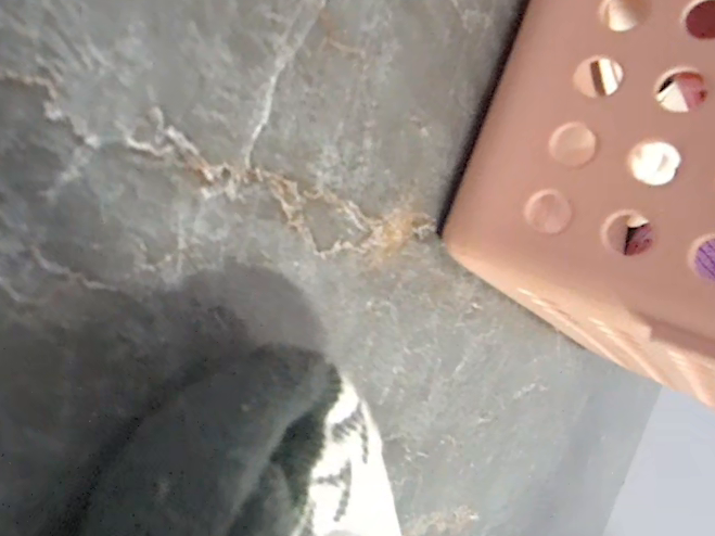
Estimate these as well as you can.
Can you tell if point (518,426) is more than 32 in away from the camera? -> no
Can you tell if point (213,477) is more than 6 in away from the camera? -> no
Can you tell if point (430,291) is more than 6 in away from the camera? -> yes
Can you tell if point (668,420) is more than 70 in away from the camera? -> no
